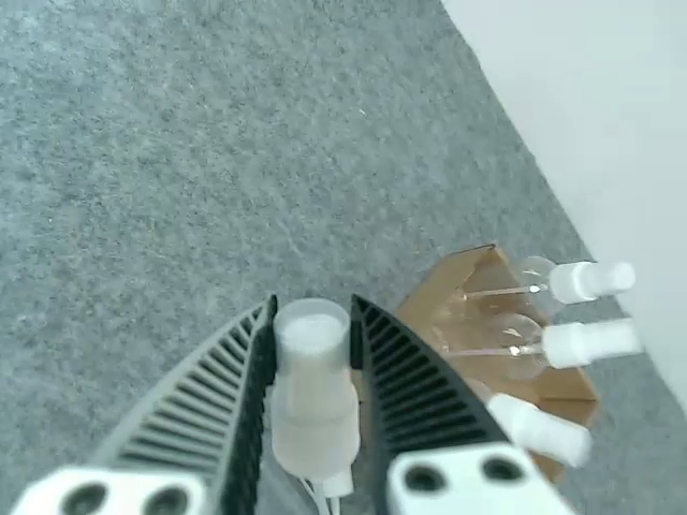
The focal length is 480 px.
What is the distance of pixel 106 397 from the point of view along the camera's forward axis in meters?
0.24

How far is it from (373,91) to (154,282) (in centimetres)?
21.8

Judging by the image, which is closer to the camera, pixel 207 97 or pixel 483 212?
pixel 207 97

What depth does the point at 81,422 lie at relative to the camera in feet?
0.78

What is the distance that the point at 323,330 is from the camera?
0.12 m

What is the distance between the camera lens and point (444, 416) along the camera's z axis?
8.7 cm

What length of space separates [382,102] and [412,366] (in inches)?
12.13

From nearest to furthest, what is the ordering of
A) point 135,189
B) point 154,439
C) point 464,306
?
point 154,439 < point 135,189 < point 464,306

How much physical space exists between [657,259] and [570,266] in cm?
24.7

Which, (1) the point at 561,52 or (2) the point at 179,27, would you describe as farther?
(1) the point at 561,52

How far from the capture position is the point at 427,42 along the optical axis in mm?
415

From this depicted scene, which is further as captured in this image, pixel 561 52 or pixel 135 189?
pixel 561 52

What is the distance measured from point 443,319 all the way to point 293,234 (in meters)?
0.13

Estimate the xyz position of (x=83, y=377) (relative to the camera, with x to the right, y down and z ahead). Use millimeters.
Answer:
(-129, 58, 241)

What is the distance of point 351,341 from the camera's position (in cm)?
12.2

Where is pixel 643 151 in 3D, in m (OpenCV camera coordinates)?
(0.247, -0.089, 0.399)

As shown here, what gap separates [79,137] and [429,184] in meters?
0.24

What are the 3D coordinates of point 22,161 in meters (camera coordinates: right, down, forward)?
(-0.163, -0.050, 0.247)

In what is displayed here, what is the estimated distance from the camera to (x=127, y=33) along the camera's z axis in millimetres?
286

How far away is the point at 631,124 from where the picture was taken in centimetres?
39.2

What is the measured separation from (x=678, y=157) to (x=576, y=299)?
8.24 inches

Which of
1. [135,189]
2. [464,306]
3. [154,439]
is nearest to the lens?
[154,439]

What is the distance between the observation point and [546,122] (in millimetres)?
436
